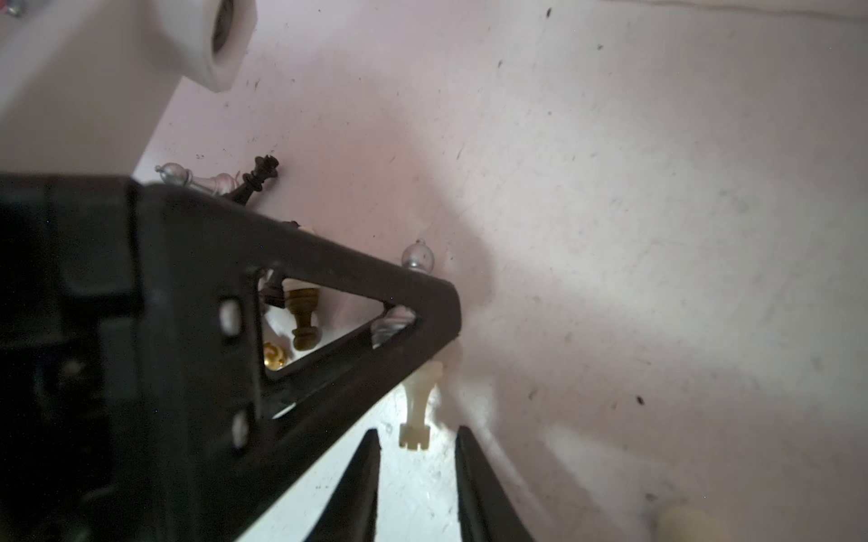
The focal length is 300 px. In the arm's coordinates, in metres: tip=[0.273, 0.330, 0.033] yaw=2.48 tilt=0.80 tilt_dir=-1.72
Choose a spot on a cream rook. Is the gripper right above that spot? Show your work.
Cream rook: pixel (416, 408)
Spot straight below the gripper: (436, 432)
Gap right in the picture ≈ -0.008 m
Gap up in the picture ≈ 0.007 m
Picture right, in the arm's axes = (cos(yaw), sin(yaw)) = (cos(2.48), sin(2.48)) = (-0.789, 0.614)
Picture up, in the arm's axes = (-sin(yaw), cos(yaw)) = (-0.614, -0.789)
Move = gap right × picture right + gap up × picture up = -0.008 × (-0.789, 0.614) + 0.007 × (-0.614, -0.789) = (0.002, -0.010) m
New position = tip + move = (0.273, 0.330) + (0.002, -0.010) = (0.275, 0.320) m
Distance to move = √(0.002² + (-0.010)²) = 0.010 m
Lined up (within 0.02 m)? 0.010 < 0.02, so yes
